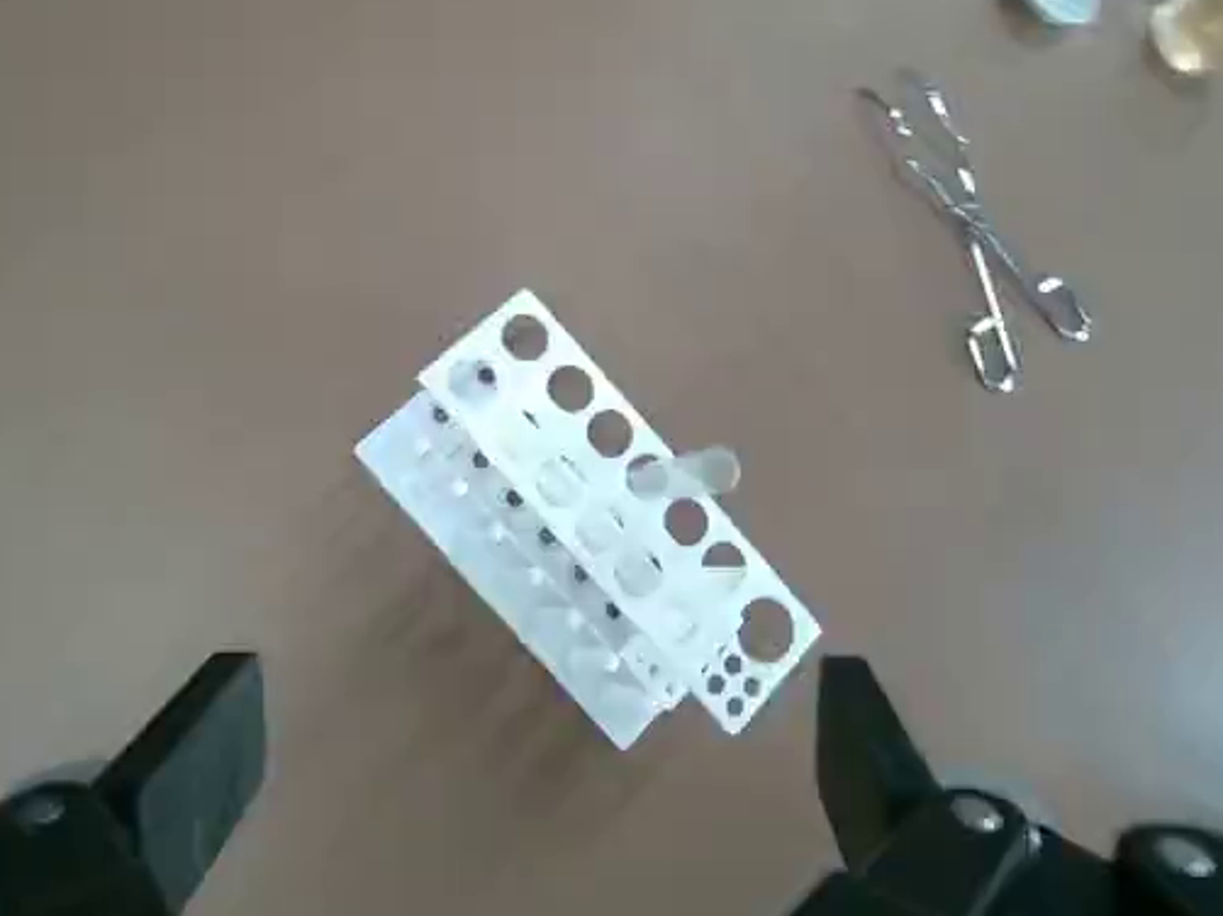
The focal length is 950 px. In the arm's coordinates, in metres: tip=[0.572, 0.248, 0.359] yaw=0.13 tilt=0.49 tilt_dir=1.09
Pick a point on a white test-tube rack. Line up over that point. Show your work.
White test-tube rack: at (527, 466)
Spot straight below the gripper: (390, 640)
Error right in the image ≈ 0.049 m
Error up in the image ≈ 0.077 m
Image right, in the arm's axes = (cos(yaw), sin(yaw)) = (cos(0.13), sin(0.13)) = (0.992, 0.130)
Image up, in the arm's axes = (-sin(yaw), cos(yaw)) = (-0.130, 0.992)
Move = error right * image right + error up * image up = 0.049 * (0.992, 0.130) + 0.077 * (-0.130, 0.992) = (0.039, 0.083) m
New position = tip + move = (0.572, 0.248) + (0.039, 0.083) = (0.611, 0.331) m
Distance to move = sqrt(0.039^2 + 0.083^2) = 0.092 m
Lined up to begin with (within 0.02 m)? 0.092 >= 0.02, so no
